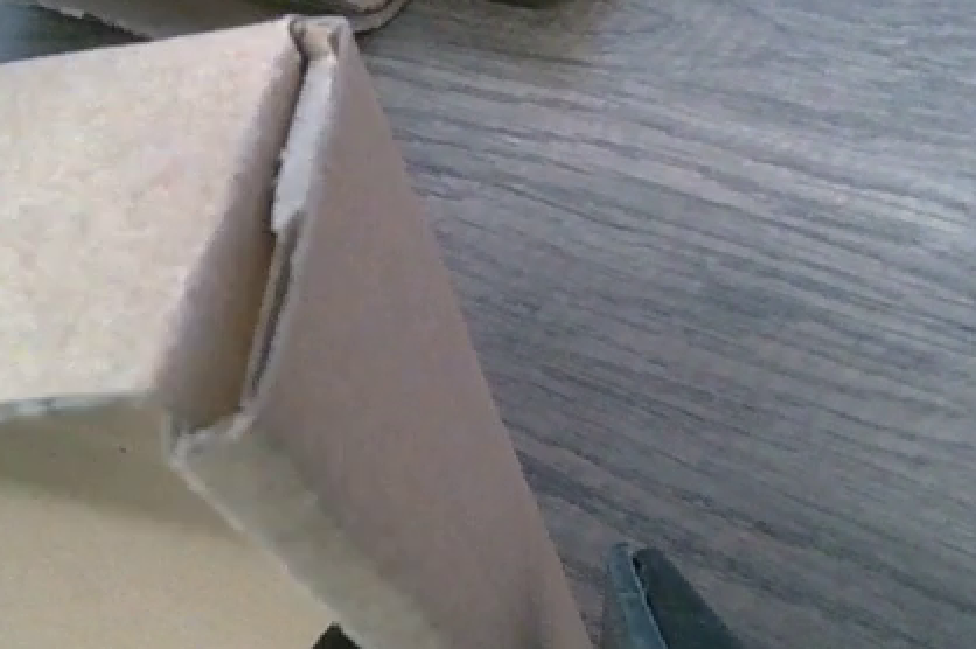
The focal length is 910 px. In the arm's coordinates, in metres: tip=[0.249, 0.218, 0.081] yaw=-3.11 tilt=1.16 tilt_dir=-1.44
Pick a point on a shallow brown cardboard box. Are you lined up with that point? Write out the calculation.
Shallow brown cardboard box: pixel (148, 211)
Going straight down, the gripper lands at: (524, 604)
Offset right in the image ≈ -0.008 m
Offset up in the image ≈ 0.000 m
Image right, in the arm's axes = (cos(yaw), sin(yaw)) = (cos(-3.11), sin(-3.11)) = (-1.000, -0.032)
Image up, in the arm's axes = (-sin(yaw), cos(yaw)) = (0.032, -1.000)
Move = offset right × image right + offset up × image up = -0.008 × (-1.000, -0.032) + 0.000 × (0.032, -1.000) = (0.008, 0.000) m
Target = tip + move = (0.249, 0.218) + (0.008, 0.000) = (0.257, 0.218) m
Length of the move = √(0.008² + 0.000²) = 0.008 m
Lined up (within 0.02 m)? 0.008 < 0.02, so yes
